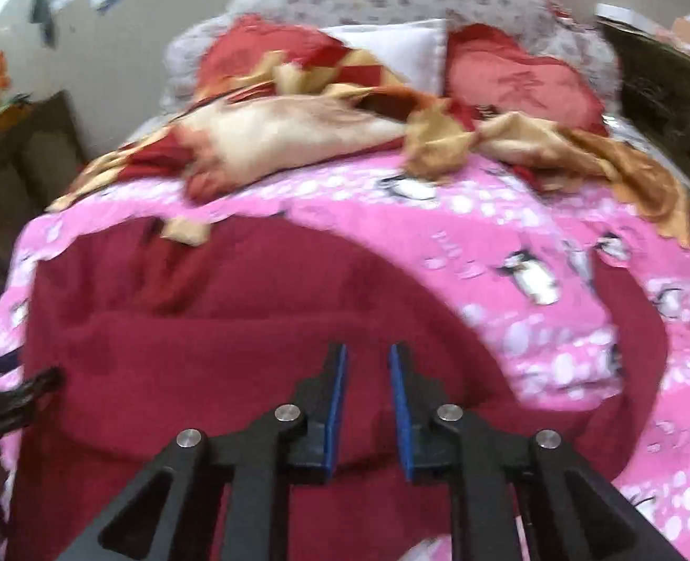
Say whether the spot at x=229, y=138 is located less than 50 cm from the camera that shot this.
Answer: Yep.
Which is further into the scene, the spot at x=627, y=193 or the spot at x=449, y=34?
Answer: The spot at x=449, y=34.
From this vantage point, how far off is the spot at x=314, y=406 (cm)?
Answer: 9 cm.
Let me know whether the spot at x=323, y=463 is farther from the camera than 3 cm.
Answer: Yep.
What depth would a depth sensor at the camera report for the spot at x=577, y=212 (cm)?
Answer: 33 cm.
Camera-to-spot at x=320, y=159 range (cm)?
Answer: 30 cm.
